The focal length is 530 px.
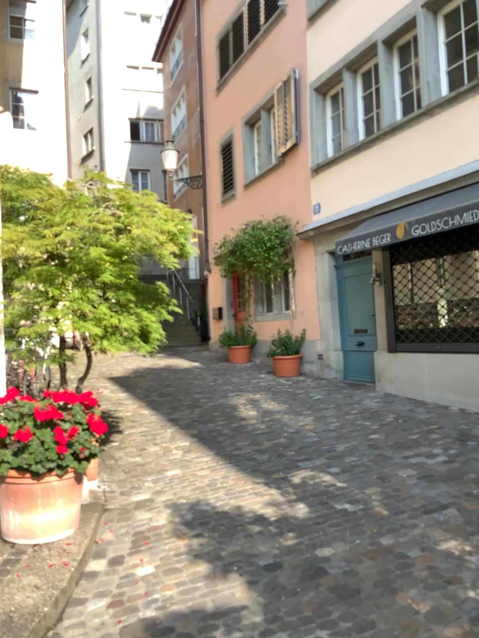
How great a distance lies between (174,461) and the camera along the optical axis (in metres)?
4.67

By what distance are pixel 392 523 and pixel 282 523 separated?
662mm

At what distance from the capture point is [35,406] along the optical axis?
2.95 meters

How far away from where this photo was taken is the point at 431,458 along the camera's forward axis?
434 cm

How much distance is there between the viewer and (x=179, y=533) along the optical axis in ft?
10.5

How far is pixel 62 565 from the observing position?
270 cm

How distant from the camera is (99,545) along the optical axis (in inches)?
121

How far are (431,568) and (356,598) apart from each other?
19.3 inches

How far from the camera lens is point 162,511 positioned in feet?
11.7

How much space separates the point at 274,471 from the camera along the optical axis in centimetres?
429

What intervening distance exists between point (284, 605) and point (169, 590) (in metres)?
0.58

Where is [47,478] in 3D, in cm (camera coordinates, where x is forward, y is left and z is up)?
(294, 107, -90)

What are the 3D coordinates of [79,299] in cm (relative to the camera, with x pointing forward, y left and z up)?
(355, 108, 12)

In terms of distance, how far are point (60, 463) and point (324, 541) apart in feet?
5.08

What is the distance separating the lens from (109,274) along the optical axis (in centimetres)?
358

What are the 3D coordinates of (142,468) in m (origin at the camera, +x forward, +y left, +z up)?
(4.47, 0.83, -1.28)
